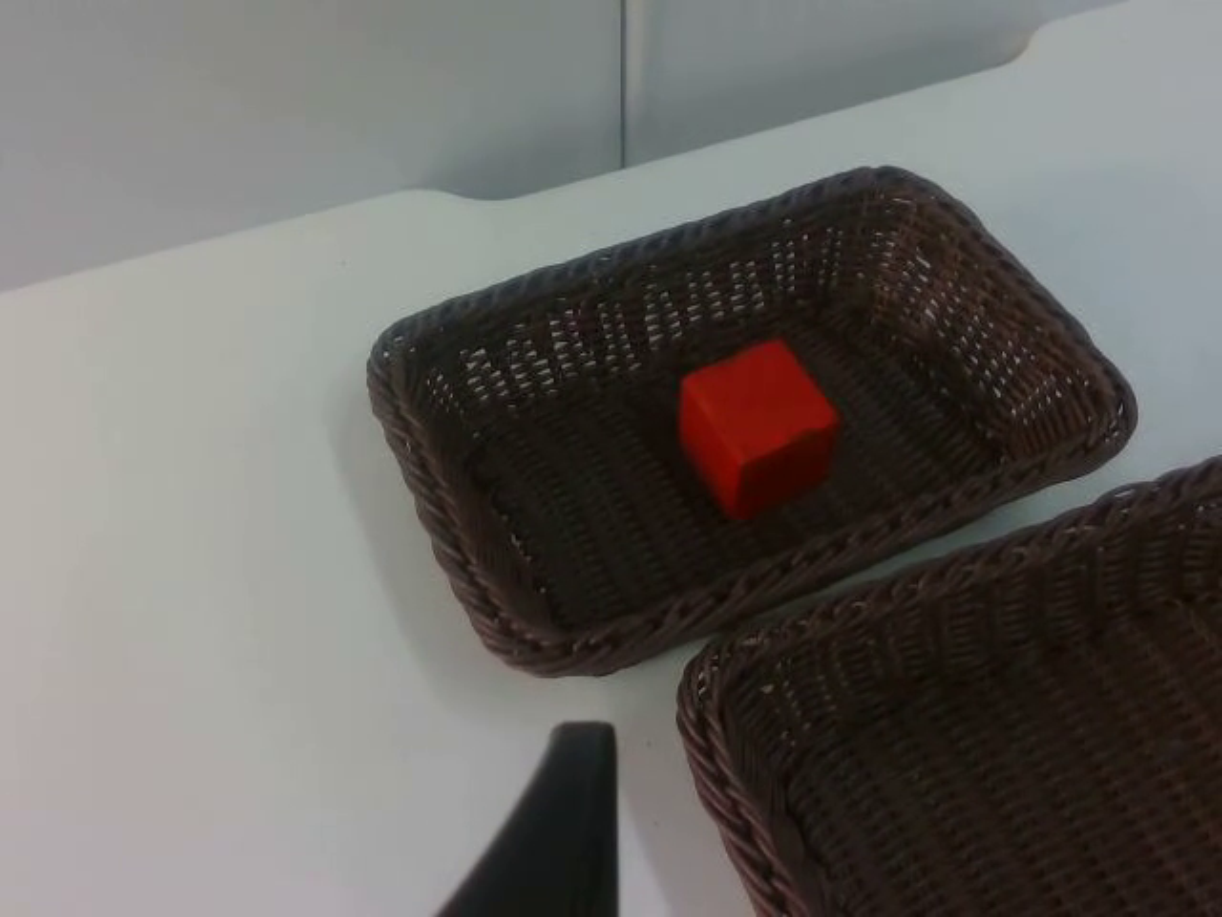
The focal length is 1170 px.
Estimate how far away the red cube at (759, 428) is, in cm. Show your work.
Actual size ~ 6.8 cm
Edge pixels: (725, 360), (794, 497)
Size in pixels = sqrt((794 - 725)**2 + (497 - 360)**2) = 153 px
Distance = focal length * actual size / size in pixels = 1170 * 6.8 / 153 = 52.0 cm
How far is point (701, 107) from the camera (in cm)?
71.2
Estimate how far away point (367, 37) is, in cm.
58.9
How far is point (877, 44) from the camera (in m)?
0.730
